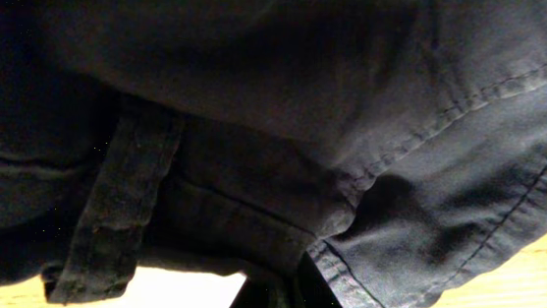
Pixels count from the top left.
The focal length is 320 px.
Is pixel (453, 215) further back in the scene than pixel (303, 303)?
Yes.
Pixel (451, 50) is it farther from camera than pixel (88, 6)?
Yes.
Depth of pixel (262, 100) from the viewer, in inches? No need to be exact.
3 inches.
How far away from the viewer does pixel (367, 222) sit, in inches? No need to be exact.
4 inches.
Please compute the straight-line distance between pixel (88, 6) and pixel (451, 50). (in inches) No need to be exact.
4 inches.
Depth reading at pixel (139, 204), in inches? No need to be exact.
3 inches.
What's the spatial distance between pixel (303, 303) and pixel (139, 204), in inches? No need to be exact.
2 inches.
